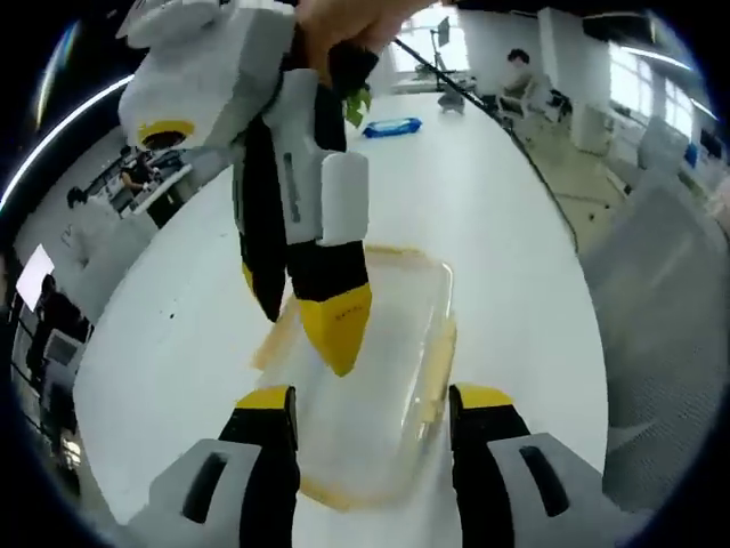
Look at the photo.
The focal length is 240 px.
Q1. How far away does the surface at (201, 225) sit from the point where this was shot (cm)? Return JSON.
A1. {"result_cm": 52.7}

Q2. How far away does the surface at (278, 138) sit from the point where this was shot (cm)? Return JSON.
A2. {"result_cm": 7.7}

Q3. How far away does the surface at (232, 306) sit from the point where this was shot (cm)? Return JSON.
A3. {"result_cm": 28.8}

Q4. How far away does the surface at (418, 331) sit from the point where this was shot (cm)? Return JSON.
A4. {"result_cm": 21.4}

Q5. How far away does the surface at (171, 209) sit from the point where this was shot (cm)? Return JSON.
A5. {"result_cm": 252.5}

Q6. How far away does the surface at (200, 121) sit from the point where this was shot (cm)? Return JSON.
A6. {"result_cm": 6.2}

